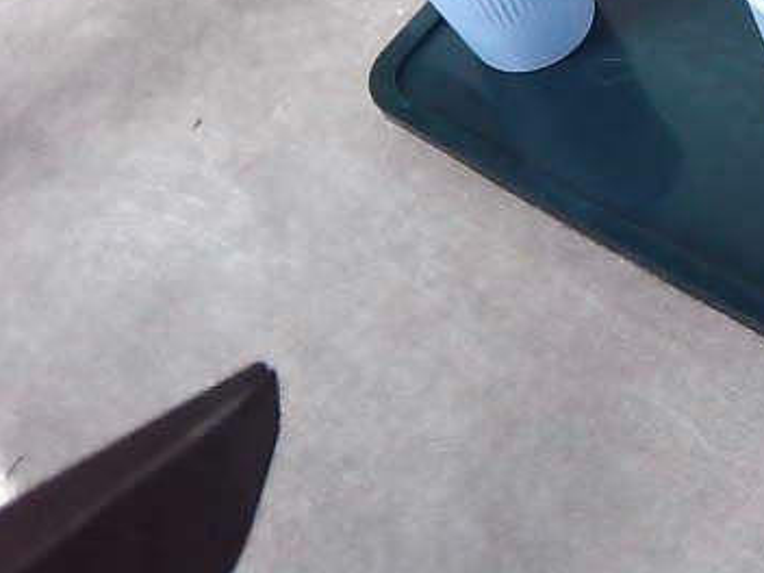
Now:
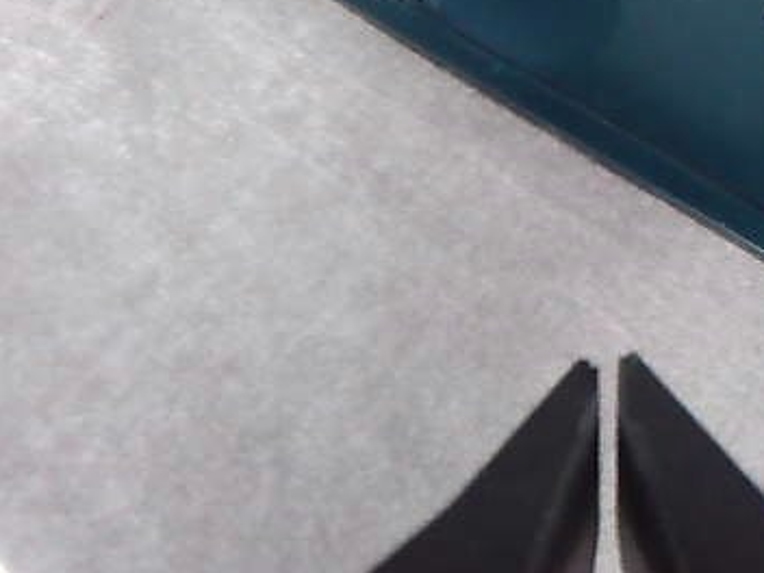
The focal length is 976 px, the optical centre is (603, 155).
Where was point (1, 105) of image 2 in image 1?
[156, 241]
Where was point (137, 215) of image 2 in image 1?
[271, 332]
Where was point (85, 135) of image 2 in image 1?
[228, 265]
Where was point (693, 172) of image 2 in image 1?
[751, 289]
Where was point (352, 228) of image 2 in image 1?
[456, 341]
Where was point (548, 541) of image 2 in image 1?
on the gripper
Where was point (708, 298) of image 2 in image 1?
out of view
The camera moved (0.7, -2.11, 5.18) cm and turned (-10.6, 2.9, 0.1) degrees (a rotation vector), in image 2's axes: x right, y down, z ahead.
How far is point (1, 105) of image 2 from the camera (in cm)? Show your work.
Match in image 1: (156, 241)
Lens distortion: small
With the camera's turn undone = (156, 241) rotated by (10.6, -2.9, -0.1) degrees = (94, 61)
Shift in x = 94 - 1 = 93 px
Pixels from centre = 94 - 603 = -509 px
Depth = (focal length · move right - pixels from centre · move ahead) / shift = (976 · 0.7 - (-509) · 5.18) / 93 = (683.2 - (-2636.62)) / 93 = 3319.82 / 93 = 35.7 cm
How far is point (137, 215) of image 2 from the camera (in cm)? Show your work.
Match in image 1: (271, 332)
Lens distortion: small
With the camera's turn undone = (271, 332) rotated by (10.6, -2.9, -0.1) degrees = (221, 152)
Shift in x = 221 - 137 = 84 px
Pixels from centre = 221 - 603 = -382 px
Depth = (focal length · move right - pixels from centre · move ahead) / shift = (976 · 0.7 - (-382) · 5.18) / 84 = (683.2 - (-1978.76)) / 84 = 2661.96 / 84 = 31.7 cm
